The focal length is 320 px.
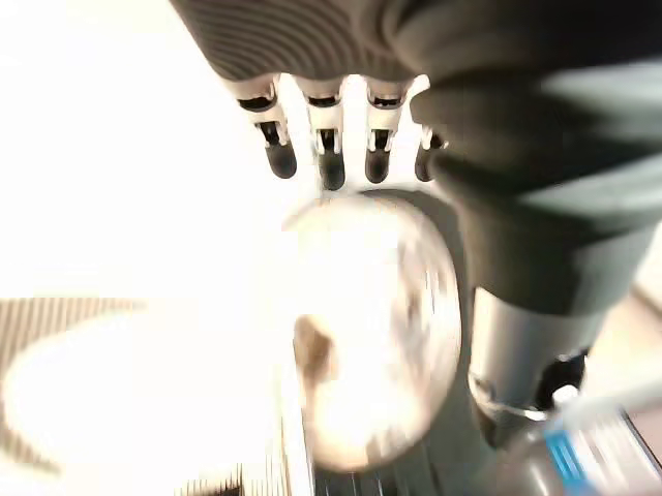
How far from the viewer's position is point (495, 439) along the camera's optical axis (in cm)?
8.9

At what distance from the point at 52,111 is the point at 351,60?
0.339 m

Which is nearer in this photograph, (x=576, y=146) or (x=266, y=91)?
(x=576, y=146)

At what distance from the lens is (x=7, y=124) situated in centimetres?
27.2

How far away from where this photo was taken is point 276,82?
0.108 meters

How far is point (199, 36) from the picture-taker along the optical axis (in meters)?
0.074

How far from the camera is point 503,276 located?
66 mm

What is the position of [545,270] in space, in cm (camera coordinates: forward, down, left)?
(6.0, 0.1, -3.8)

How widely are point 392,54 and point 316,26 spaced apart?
16 mm

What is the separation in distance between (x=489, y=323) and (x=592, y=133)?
1.66 inches

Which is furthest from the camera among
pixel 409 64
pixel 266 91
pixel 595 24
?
pixel 266 91

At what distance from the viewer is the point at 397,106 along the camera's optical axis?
5.55 inches

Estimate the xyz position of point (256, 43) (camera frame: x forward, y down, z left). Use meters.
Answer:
(0.074, -0.051, 0.019)

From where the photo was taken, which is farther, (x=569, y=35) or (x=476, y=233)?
(x=476, y=233)

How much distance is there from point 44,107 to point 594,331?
1.319 ft

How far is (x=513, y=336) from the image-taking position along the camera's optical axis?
7.1cm

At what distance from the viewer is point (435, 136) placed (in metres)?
0.129

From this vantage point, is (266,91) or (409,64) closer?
(409,64)

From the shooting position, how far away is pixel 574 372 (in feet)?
0.236

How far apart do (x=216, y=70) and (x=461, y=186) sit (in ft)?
0.238

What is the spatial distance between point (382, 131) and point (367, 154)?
0.085 feet

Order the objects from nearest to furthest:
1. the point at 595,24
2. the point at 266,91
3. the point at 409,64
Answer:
1. the point at 595,24
2. the point at 409,64
3. the point at 266,91

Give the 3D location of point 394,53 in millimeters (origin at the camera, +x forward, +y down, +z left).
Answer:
(64, -42, -11)
